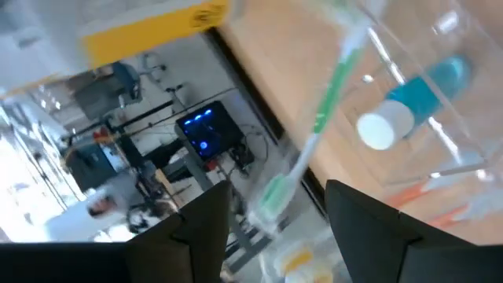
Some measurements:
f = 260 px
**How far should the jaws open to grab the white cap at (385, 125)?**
0.8 inches

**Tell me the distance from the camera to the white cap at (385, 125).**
5.0 inches

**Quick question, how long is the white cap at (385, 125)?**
1.1 inches

